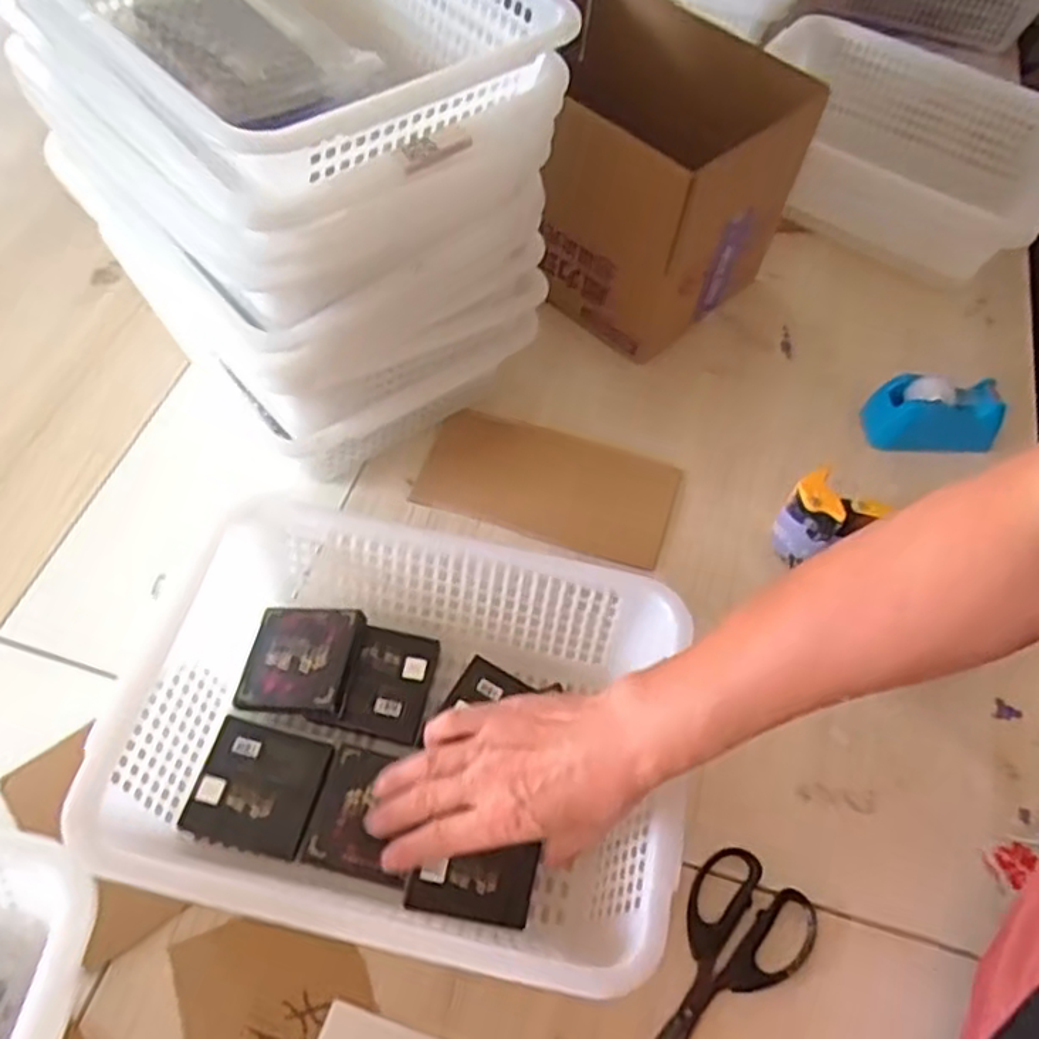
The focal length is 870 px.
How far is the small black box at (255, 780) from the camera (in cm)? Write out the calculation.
Edges: (275, 729), (235, 849)
True size: about 8.6 cm
Size in the image = sqrt((275 - 235)^2 + (849 - 729)^2) = 126 px
Distance = focal length * true size / size in the image = 870 * 8.6 / 126 = 59.4 cm
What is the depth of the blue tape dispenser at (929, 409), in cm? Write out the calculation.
Edges: (860, 411), (1005, 416)
True size: about 13.7 cm
Size in the image = sqrt((1005 - 860)^2 + (416 - 411)^2) = 145 px
Distance = focal length * true size / size in the image = 870 * 13.7 / 145 = 82.2 cm
